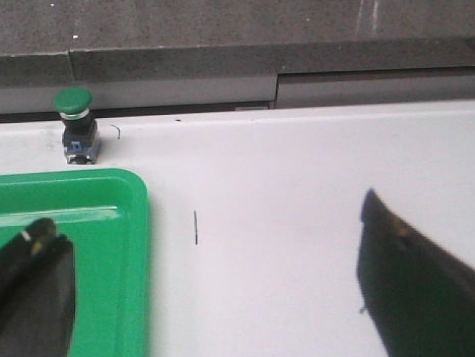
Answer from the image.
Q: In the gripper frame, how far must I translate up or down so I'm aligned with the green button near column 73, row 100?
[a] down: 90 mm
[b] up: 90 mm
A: [a]
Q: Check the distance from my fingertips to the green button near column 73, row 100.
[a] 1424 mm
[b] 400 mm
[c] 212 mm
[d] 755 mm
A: [b]
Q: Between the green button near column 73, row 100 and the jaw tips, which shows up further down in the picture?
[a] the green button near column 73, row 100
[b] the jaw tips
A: [b]
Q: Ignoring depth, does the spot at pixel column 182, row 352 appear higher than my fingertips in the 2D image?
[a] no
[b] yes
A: [a]
